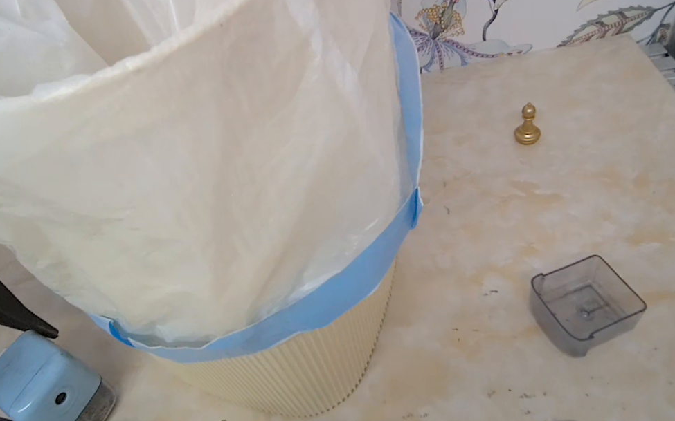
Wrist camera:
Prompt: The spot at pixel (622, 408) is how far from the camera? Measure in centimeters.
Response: Roughly 32.8 centimeters

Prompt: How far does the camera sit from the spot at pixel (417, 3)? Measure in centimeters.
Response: Roughly 56.3 centimeters

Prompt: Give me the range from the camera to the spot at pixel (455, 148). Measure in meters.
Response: Roughly 0.526 meters

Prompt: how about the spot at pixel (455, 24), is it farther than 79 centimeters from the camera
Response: No

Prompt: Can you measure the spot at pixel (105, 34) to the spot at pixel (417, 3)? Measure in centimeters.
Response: Roughly 36.9 centimeters

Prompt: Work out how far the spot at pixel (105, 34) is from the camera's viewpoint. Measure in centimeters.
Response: Roughly 34.2 centimeters

